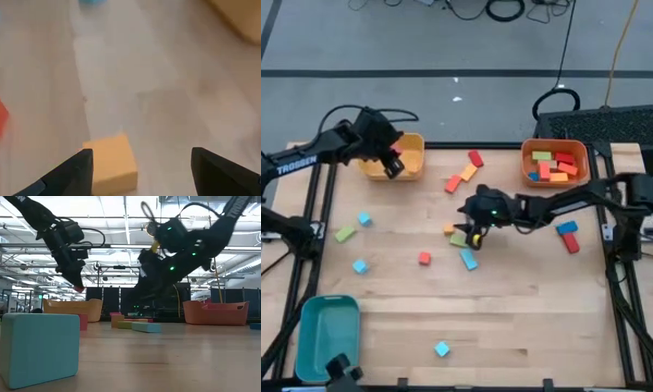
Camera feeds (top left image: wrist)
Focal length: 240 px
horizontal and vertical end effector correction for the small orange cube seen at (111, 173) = 14 millimetres left, then 25 millimetres down
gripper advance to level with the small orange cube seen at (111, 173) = 24 millimetres
